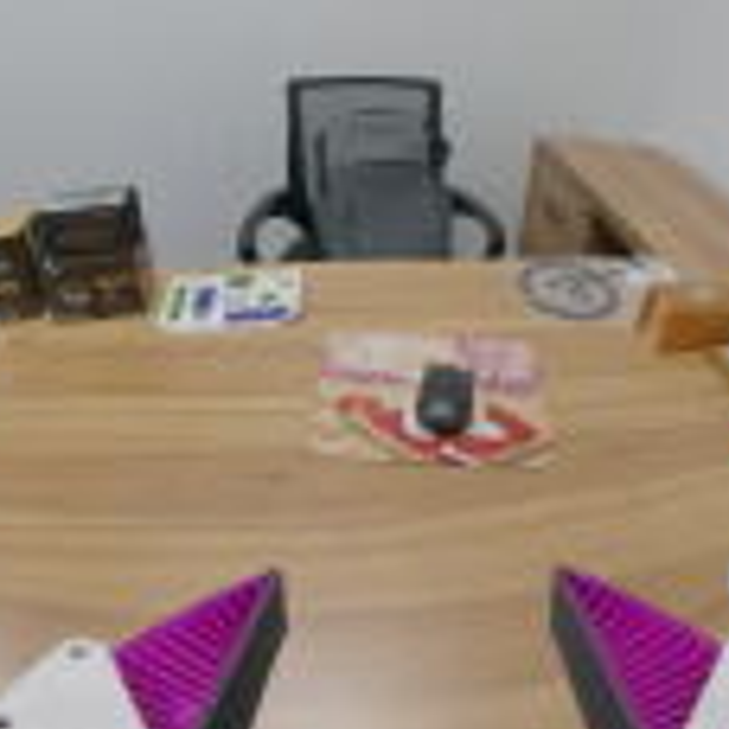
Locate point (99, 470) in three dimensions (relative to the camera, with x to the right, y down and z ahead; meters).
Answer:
(-0.280, 0.108, 0.533)

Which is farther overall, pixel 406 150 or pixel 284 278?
pixel 406 150

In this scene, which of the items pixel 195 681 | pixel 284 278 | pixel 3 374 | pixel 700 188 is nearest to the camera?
pixel 195 681

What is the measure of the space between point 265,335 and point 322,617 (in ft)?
1.265

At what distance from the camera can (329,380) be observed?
64.2 centimetres

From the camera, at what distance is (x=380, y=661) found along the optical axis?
0.394m

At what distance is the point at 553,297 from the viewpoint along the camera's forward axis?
2.607ft

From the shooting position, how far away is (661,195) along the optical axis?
1.183m

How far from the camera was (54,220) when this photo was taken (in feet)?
2.124

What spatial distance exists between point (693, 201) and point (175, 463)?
1.285 metres

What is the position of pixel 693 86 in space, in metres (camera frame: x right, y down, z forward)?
(0.976, -0.859, 1.328)

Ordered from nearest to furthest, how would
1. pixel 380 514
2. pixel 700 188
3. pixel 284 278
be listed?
pixel 380 514 → pixel 284 278 → pixel 700 188

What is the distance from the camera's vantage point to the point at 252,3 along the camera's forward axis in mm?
1458

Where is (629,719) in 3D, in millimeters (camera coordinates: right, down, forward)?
(46, 65, 77)

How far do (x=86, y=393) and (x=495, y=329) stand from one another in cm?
53.1

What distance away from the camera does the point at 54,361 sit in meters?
0.667

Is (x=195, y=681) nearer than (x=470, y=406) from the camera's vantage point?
Yes

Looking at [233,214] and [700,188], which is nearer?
[700,188]

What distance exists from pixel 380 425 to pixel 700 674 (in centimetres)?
50.6

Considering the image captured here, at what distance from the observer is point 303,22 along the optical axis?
151.6cm

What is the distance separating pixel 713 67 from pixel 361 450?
5.005 ft

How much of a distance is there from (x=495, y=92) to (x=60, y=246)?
1.519 meters

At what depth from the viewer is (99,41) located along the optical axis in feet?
4.802
